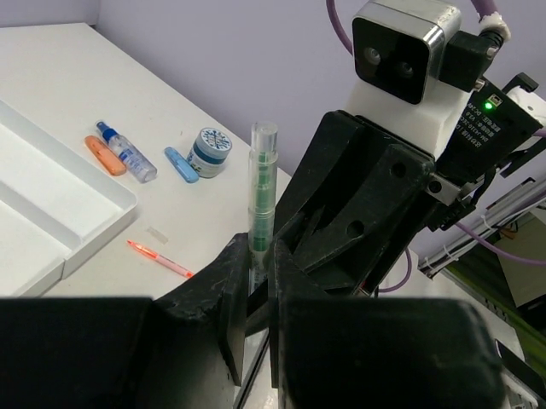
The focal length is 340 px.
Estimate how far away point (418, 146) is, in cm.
17.0
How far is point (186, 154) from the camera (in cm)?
64.4
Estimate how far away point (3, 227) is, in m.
0.38
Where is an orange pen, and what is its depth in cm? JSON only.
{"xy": [97, 146], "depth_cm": 53.0}
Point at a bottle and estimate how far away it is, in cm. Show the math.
Pixel: (135, 161)
Opposite edges: (97, 122), (151, 179)
Apparent size = sqrt((151 - 97)^2 + (179 - 122)^2) = 79 px
Real size: about 13.4 cm
Depth = focal length * real size / apparent size = 340 * 13.4 / 79 = 57.7 cm
